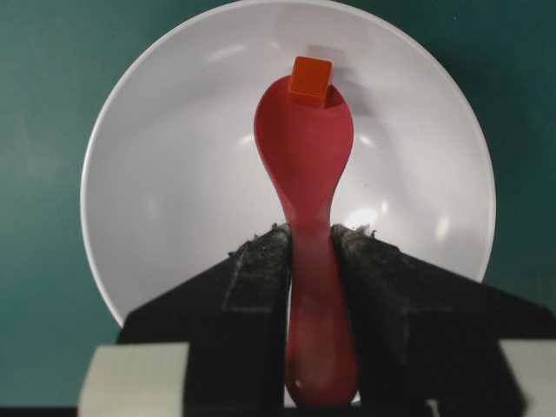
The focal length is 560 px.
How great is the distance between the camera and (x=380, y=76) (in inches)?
8.84

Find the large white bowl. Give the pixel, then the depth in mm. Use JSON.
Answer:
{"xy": [157, 200], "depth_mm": 250}

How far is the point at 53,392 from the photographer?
30.0cm

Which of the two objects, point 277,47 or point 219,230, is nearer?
point 277,47

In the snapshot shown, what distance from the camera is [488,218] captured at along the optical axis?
0.642ft

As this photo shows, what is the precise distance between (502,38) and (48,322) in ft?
0.87

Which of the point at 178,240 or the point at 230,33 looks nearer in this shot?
the point at 230,33

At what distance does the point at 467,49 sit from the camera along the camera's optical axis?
25.7cm

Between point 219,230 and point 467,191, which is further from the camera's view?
point 219,230

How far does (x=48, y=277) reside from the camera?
11.65 inches

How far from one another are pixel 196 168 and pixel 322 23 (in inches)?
3.46

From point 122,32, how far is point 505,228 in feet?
0.68

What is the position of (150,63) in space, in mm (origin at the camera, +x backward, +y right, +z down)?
(-215, -47, -58)

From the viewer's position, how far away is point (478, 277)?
197 millimetres

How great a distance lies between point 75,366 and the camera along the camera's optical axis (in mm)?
297

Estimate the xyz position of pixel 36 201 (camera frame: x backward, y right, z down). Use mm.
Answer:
(-293, -124, -8)

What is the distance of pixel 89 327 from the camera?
29.5 cm

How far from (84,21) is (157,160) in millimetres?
92

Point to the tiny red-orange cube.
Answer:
(310, 80)
